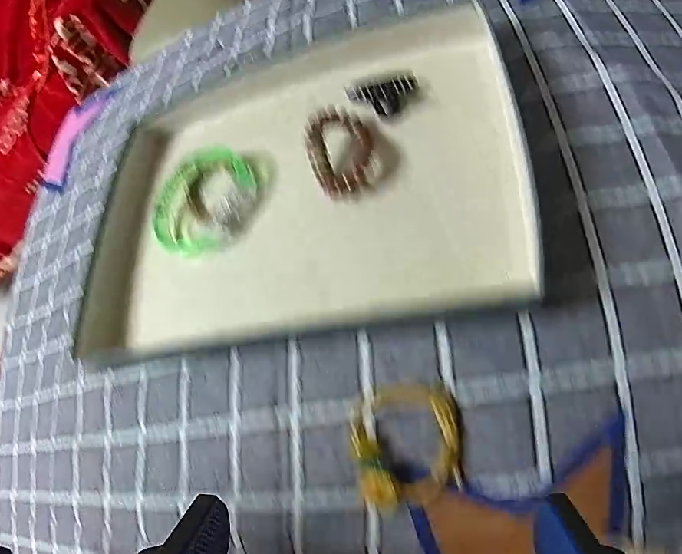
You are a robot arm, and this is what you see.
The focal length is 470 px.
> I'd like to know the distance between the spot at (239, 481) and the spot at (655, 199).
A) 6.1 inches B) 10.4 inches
B
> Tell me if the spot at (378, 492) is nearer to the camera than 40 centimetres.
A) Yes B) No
A
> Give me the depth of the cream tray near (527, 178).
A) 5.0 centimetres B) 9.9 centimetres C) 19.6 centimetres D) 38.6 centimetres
C
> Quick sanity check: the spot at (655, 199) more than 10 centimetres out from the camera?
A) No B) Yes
B
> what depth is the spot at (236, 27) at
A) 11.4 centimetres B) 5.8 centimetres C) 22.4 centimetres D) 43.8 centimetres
D
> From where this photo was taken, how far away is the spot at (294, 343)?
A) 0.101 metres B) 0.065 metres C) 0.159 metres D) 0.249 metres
D
